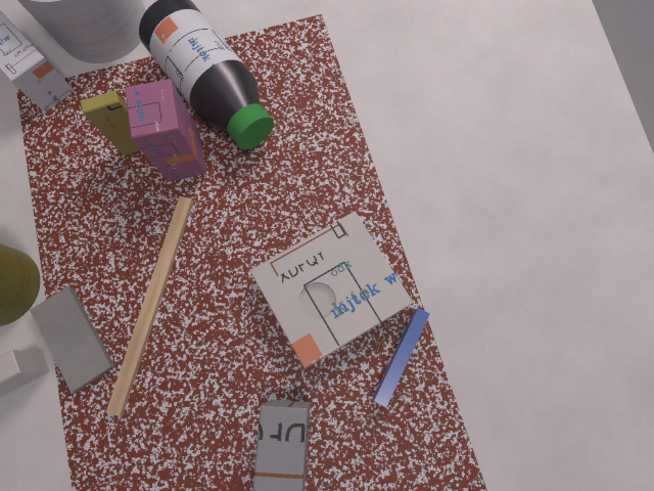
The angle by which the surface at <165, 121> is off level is 0°.
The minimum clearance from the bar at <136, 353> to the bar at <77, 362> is 0.2 inches.
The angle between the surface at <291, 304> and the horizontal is 0°.
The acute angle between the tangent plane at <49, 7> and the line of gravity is 3°.
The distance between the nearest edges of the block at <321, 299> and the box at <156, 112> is 3.3 inches.
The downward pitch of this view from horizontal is 75°.
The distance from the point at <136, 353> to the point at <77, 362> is 1.5 inches.
